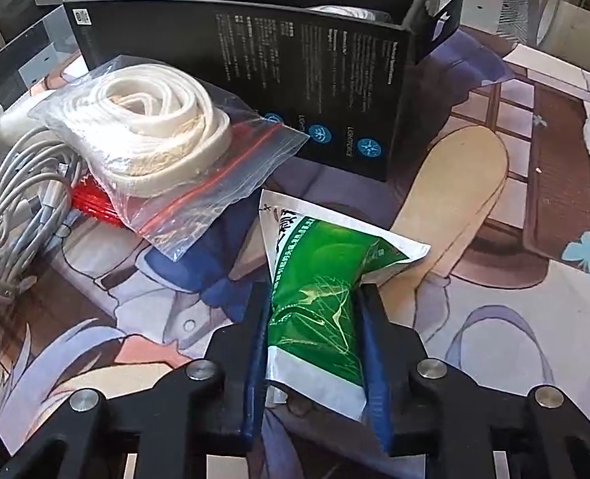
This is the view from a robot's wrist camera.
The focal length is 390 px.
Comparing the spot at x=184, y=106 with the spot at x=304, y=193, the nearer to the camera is the spot at x=184, y=106.
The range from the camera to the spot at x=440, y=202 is 0.159m.
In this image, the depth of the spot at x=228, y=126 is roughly 0.138m.
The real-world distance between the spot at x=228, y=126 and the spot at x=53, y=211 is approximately 0.092m.
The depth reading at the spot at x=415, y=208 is 0.159m.
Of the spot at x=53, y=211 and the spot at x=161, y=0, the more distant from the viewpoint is the spot at x=53, y=211.
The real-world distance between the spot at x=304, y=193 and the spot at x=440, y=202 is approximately 0.059m.
